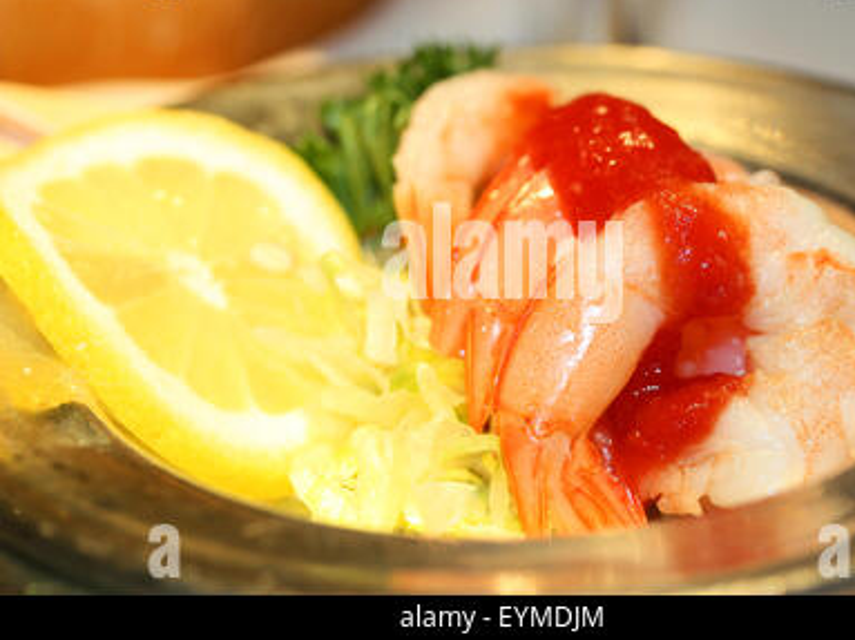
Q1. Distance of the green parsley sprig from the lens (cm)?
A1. 30.9

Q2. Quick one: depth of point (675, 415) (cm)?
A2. 23.4

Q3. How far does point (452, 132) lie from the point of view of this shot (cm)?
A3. 27.1

